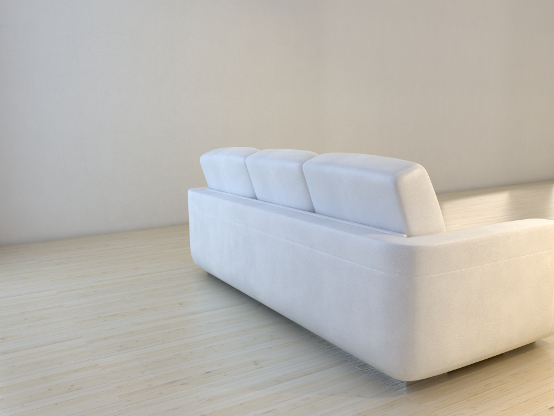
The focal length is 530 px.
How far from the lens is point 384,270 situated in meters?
1.91

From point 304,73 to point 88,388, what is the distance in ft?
15.1

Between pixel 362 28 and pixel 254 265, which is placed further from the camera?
pixel 362 28

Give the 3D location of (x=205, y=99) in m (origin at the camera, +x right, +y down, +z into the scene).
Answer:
(-0.73, -1.10, 5.40)

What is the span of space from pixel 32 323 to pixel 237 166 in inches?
53.5

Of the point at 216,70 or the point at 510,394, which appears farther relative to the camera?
the point at 216,70

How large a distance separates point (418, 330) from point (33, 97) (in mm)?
4013

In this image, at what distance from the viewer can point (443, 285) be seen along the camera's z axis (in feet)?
6.19

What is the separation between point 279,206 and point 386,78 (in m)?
4.37

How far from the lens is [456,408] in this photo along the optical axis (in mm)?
1861

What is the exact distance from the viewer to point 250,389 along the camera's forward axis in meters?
2.03

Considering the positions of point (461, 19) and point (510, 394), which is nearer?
point (510, 394)

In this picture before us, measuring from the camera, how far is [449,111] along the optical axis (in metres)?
7.18

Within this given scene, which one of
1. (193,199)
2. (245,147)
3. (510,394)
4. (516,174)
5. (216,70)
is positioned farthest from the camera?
(516,174)

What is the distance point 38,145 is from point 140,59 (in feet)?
4.01

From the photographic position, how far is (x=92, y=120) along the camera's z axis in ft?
16.0

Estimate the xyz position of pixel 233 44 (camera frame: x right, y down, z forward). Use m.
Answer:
(-0.45, -1.69, 5.48)

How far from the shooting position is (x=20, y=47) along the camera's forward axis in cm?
450

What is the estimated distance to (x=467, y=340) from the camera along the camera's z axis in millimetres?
1984

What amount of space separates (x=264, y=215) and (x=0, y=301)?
1.71m

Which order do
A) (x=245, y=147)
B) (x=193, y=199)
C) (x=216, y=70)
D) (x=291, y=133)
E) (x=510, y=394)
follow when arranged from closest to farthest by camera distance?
(x=510, y=394) → (x=245, y=147) → (x=193, y=199) → (x=216, y=70) → (x=291, y=133)

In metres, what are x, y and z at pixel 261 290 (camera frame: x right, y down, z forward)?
(-0.08, 0.42, 2.75)

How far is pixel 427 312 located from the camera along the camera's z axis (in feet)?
6.15
